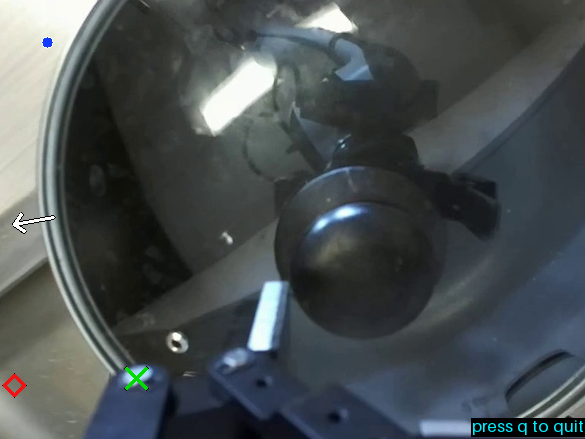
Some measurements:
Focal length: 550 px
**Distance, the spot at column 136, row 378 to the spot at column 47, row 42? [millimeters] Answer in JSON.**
{"answer_mm": 260}

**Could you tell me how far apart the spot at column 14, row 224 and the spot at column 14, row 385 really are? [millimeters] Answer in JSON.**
{"answer_mm": 296}

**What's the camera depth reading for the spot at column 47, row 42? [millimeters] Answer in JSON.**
{"answer_mm": 312}

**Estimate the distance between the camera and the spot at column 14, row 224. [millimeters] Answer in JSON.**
{"answer_mm": 343}

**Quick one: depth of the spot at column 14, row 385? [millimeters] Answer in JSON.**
{"answer_mm": 566}

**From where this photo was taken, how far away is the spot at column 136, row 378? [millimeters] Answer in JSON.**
{"answer_mm": 108}

